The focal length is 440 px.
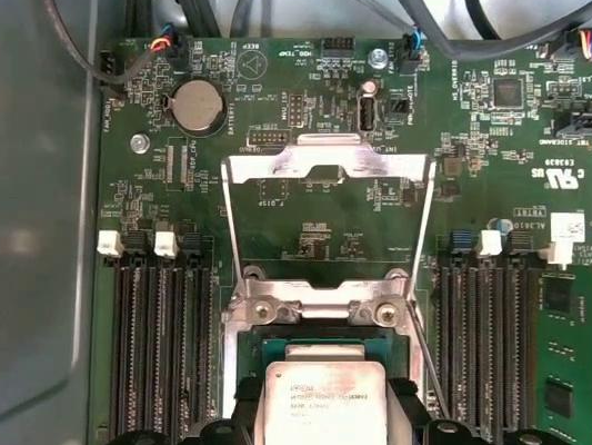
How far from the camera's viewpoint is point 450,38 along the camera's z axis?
187 mm

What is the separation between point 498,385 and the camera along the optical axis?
0.163 meters

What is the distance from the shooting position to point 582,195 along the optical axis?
0.557 ft

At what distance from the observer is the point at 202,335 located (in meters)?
0.168

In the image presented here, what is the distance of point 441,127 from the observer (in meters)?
0.173

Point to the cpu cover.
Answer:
(330, 165)

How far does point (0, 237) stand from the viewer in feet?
0.409

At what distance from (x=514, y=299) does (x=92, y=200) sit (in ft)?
0.546

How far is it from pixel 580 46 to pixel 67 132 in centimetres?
18.9

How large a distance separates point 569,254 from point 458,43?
90mm

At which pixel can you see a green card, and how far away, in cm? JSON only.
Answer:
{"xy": [569, 365], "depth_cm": 14.3}

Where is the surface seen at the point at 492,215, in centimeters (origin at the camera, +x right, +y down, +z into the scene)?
(7.6, -0.3, 17.0)

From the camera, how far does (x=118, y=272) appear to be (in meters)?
0.169

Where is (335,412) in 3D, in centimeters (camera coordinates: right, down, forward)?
(1.4, 6.7, 15.5)

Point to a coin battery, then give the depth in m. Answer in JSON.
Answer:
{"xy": [197, 106], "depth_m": 0.170}

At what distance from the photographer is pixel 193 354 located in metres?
0.168

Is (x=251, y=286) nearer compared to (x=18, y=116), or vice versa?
(x=18, y=116)

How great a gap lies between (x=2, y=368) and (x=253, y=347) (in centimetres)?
7.9

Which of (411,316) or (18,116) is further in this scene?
(411,316)
